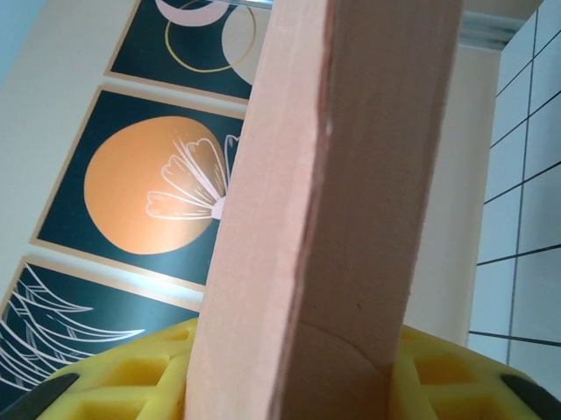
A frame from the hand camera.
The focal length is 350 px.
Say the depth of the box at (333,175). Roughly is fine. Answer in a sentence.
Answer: The estimated depth of the box at (333,175) from the camera is 6 cm.
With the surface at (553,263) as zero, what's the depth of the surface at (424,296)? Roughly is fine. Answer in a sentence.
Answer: With the surface at (553,263) set to zero depth, the surface at (424,296) sits at 18 cm.
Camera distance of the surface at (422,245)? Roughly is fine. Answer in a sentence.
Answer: Relative to the camera, the surface at (422,245) sits at a depth of 57 cm.
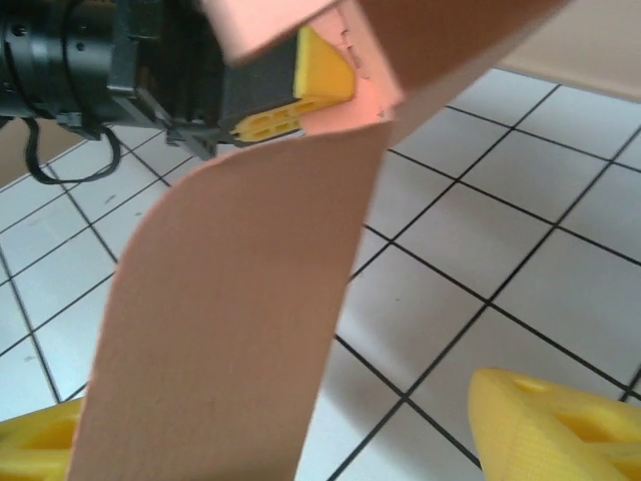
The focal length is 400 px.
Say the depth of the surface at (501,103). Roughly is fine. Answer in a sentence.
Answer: The estimated depth of the surface at (501,103) from the camera is 46 cm.
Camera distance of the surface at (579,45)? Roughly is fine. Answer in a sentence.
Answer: Relative to the camera, the surface at (579,45) sits at a depth of 45 cm.
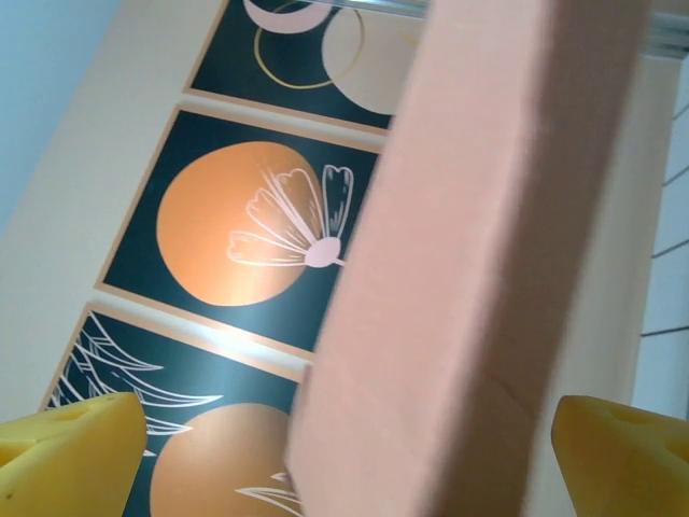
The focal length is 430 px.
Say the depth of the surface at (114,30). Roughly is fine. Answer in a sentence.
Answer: The estimated depth of the surface at (114,30) from the camera is 79 cm.
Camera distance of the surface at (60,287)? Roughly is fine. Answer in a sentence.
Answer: Relative to the camera, the surface at (60,287) sits at a depth of 66 cm.
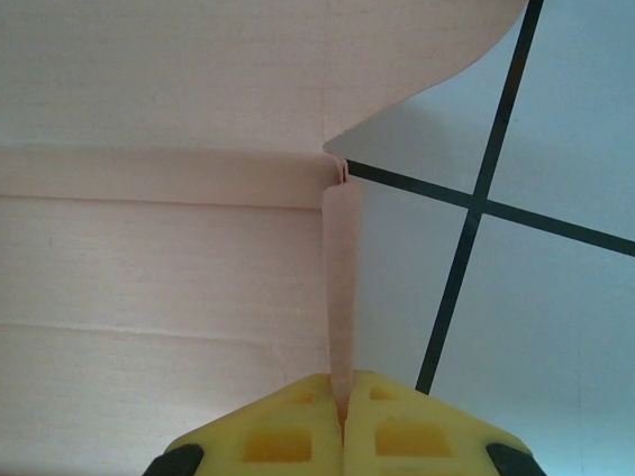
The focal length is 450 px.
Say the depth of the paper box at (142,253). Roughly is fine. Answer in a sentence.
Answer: The estimated depth of the paper box at (142,253) from the camera is 13 cm.
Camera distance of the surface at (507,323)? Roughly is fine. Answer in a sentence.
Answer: Relative to the camera, the surface at (507,323) sits at a depth of 12 cm.
